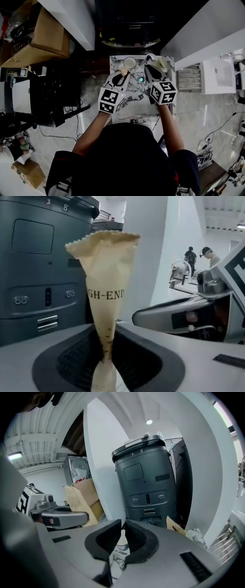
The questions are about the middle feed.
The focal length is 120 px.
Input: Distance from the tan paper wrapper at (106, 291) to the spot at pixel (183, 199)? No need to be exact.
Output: ~642cm.
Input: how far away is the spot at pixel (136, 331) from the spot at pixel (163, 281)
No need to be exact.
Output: ~55cm.
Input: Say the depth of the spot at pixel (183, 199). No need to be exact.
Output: ~409cm.
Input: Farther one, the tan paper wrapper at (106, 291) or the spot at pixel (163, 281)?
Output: The spot at pixel (163, 281).
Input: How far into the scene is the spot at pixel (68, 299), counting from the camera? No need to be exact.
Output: ~56cm.
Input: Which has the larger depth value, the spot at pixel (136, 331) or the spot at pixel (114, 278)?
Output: The spot at pixel (136, 331).
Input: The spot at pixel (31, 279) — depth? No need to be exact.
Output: ~38cm.
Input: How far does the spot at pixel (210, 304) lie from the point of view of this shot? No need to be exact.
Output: ~13cm.
